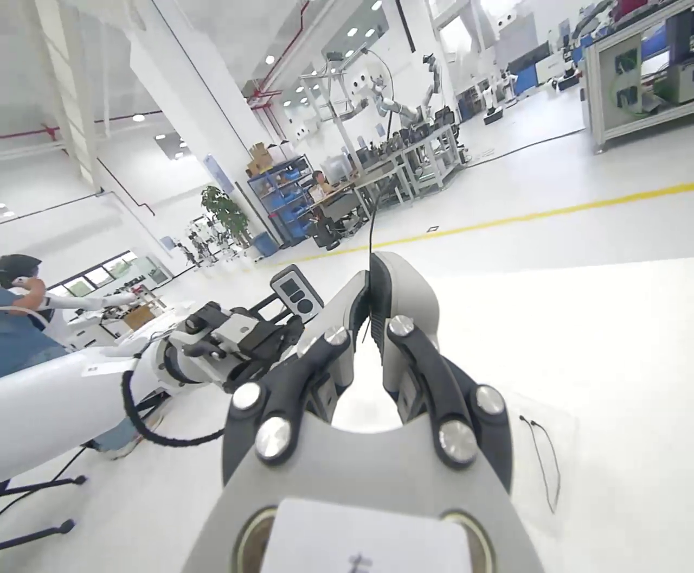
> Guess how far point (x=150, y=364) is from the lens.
23 centimetres
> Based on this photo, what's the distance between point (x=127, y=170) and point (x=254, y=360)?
788 centimetres
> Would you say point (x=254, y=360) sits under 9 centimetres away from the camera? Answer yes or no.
no
